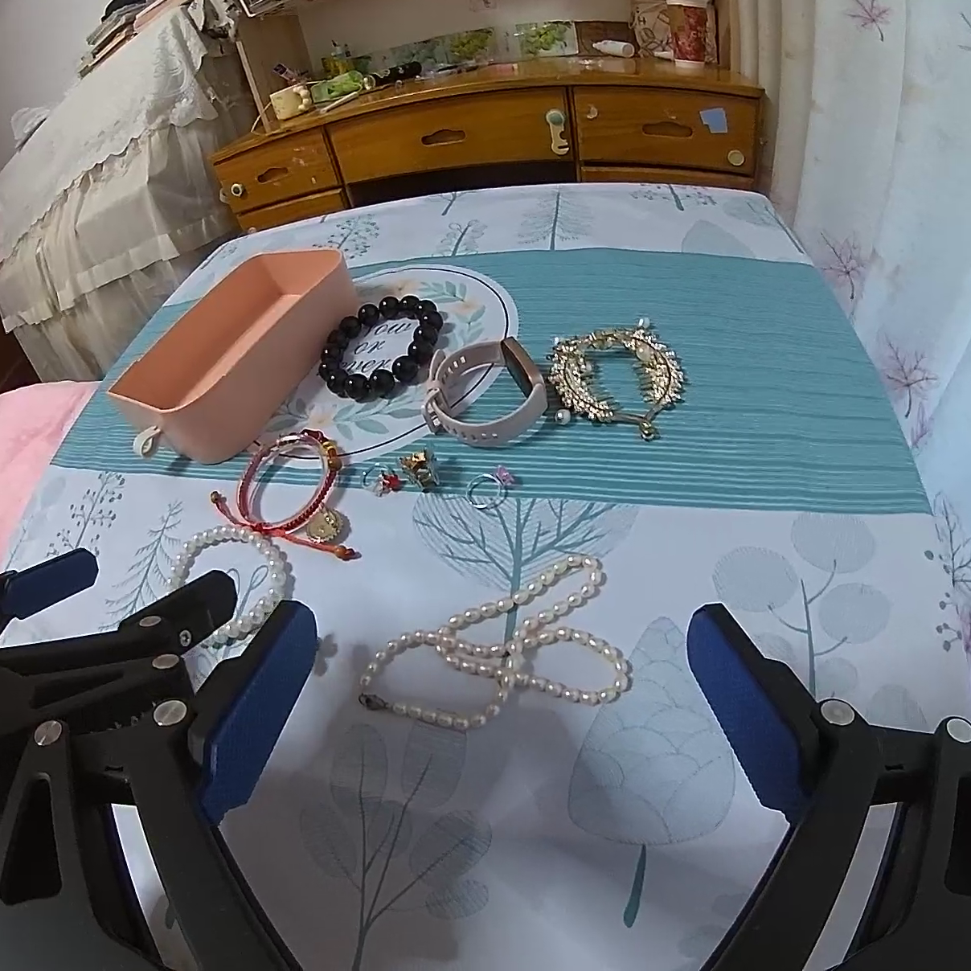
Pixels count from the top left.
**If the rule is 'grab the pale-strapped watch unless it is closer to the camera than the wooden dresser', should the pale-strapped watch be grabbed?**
No.

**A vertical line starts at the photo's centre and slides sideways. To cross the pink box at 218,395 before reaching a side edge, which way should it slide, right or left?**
Left.

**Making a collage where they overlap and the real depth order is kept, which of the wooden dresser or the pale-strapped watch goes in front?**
The pale-strapped watch.

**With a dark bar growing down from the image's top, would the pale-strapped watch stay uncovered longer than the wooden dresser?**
Yes.

